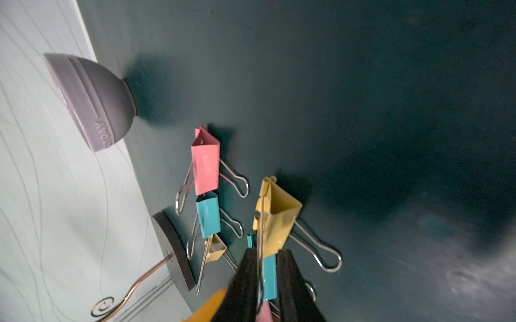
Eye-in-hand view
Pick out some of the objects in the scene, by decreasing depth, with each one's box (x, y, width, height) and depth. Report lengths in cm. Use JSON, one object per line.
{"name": "yellow binder clip", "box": [205, 234, 22, 29], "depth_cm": 21.0}
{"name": "teal binder clip", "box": [196, 191, 25, 47], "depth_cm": 17.8}
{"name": "pink binder clip", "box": [175, 125, 74, 90], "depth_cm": 15.1}
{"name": "yellow binder clip", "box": [256, 176, 46, 82], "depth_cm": 10.1}

